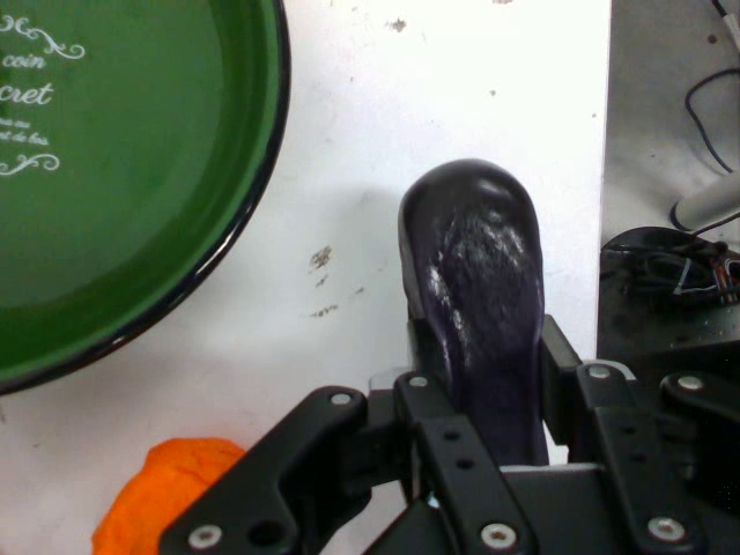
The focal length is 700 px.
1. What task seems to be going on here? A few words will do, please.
Picking up an eggplant
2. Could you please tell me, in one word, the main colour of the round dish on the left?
Green
3. camera to the purple eggplant at x=480, y=290 longer than camera to the spot at pixel x=474, y=467?
yes
4. The spot at pixel x=422, y=354 — depth (cm)?
I'd estimate 17.9 cm.
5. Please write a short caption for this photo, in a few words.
Robot gripper holding an eggplant
